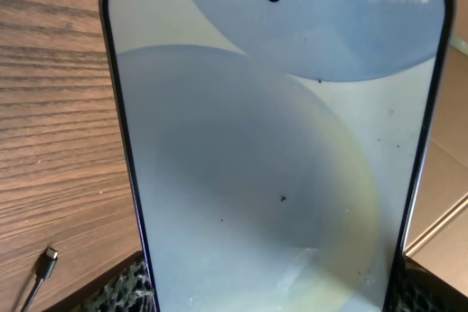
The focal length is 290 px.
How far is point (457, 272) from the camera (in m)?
0.83
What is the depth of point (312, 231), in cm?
7.8
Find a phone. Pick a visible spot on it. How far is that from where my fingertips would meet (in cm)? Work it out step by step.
Where the fingertips would meet: at (273, 267), depth ~ 9.5 cm
Phone: at (276, 90), depth ~ 6.7 cm
Forward = object depth - fingertip depth = 6.7 - 9.5 = -2.8 cm
Right of the fingertips ~ 0.1 cm
Down from the fingertips ~ -5.0 cm
Straight-line distance = sqrt(forward**2 + right**2 + down**2) = sqrt((-2.8)**2 + 0.1**2 + (-5.0)**2) = 5.7 cm
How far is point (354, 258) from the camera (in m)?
0.08
